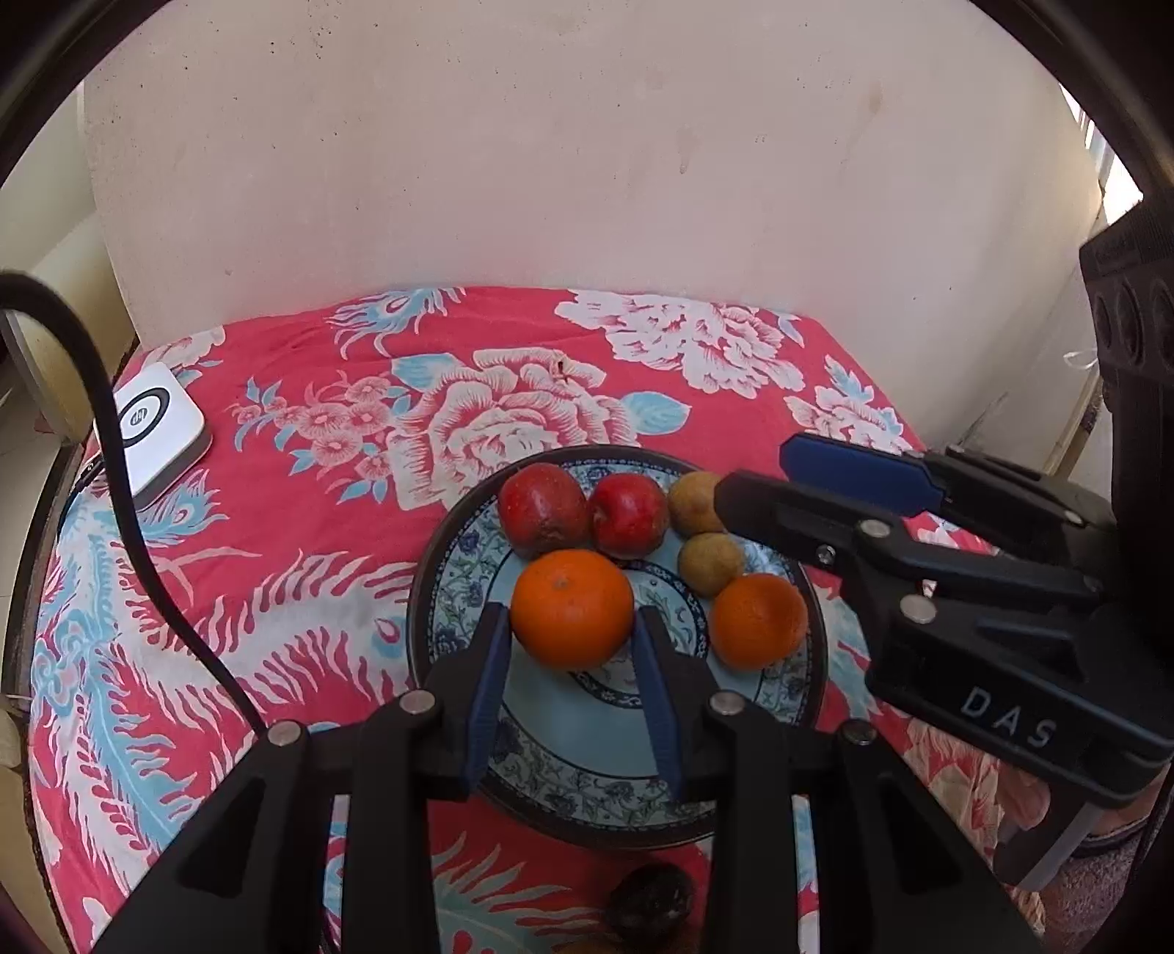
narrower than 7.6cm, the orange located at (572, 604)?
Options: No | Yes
Yes
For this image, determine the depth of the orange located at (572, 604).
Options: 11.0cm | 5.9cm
11.0cm
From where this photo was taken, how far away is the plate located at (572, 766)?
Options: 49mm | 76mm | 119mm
119mm
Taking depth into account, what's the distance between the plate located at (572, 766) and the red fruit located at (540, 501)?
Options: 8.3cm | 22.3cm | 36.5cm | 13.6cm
8.3cm
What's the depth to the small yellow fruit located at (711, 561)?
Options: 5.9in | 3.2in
5.9in
